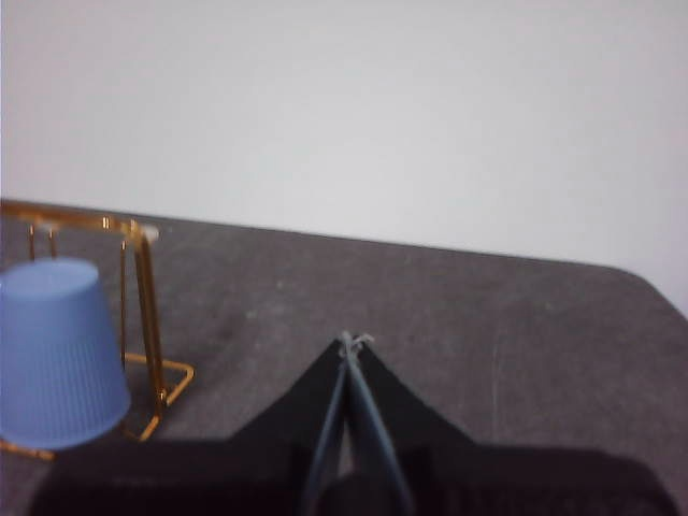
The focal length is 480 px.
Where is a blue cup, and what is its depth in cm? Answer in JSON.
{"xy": [62, 382], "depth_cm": 30.9}
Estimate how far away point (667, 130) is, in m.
0.704
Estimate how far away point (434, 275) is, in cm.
69.8
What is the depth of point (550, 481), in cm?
5.4
